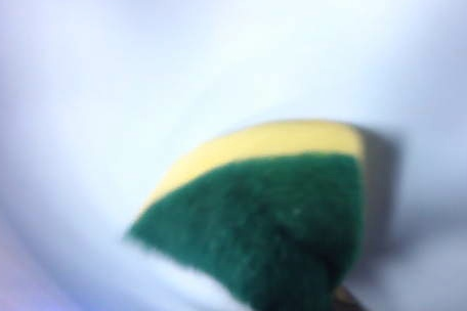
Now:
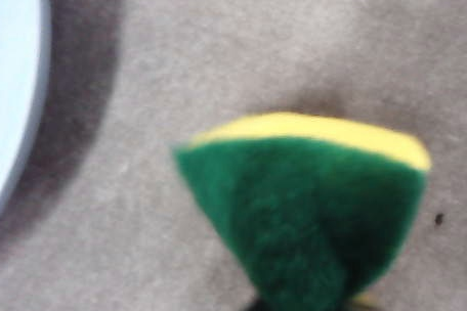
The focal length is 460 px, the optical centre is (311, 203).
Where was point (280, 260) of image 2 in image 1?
moved
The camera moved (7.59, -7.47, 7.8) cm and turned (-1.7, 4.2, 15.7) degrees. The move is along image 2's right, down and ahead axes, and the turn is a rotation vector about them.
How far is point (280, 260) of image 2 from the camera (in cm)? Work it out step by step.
Same point in image 1: it moved, so can't triangulate
Depth ≈ 12.2 cm
